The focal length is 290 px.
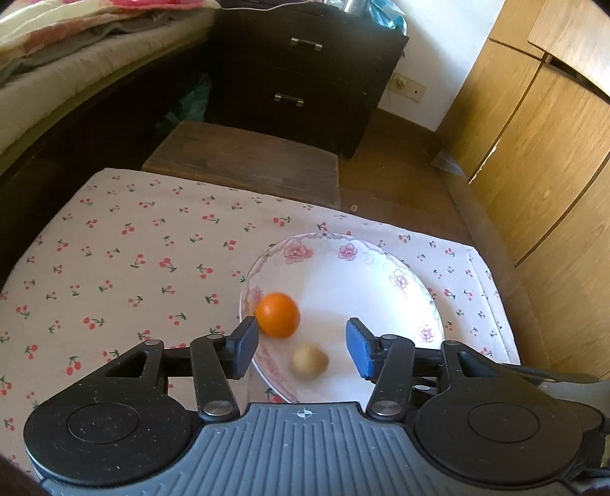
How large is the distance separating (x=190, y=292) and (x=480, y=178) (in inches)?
41.13

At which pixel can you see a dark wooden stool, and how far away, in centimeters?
[244,164], 37.5 centimeters

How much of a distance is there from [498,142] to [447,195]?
13.03 inches

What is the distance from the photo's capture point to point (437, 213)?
945 mm

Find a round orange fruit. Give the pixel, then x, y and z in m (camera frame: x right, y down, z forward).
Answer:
(277, 314), at (-0.020, 0.041, 0.205)

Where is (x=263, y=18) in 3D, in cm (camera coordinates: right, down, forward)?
(-11.8, -67.8, 59.3)

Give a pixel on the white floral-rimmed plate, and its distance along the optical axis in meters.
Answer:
[396, 274], 0.286 meters

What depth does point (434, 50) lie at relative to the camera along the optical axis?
901mm

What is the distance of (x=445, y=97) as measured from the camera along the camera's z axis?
1.06 metres

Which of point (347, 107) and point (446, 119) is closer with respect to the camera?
point (347, 107)

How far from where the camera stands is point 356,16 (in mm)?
588

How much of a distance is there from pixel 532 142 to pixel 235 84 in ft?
3.13

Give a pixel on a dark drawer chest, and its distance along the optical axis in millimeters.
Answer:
(305,73), 731 millimeters

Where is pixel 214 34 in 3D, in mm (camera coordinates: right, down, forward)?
(-266, -657, 619)

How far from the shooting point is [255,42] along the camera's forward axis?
0.65m

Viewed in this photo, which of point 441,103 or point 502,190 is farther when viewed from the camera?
point 441,103

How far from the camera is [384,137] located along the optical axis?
121.0 cm

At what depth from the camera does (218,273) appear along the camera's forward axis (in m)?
0.26

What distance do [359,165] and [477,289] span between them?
73.6 centimetres

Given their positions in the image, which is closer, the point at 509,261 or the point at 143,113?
the point at 143,113

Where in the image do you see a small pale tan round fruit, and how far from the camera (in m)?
(309,360), 0.203 m

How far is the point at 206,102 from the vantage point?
0.76 metres
